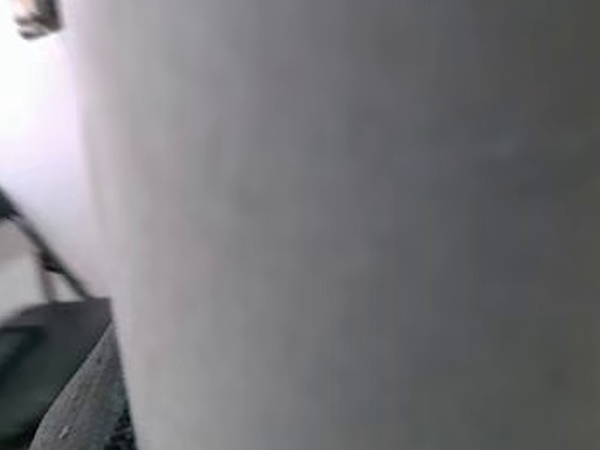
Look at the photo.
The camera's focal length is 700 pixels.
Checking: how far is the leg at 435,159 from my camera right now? 4.8 centimetres
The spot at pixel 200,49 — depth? 4.9 centimetres
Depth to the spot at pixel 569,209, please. 4.9 centimetres
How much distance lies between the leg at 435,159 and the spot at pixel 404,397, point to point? 1.8 centimetres
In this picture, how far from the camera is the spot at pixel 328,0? 4.6 centimetres
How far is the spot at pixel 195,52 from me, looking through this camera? 4.9 centimetres
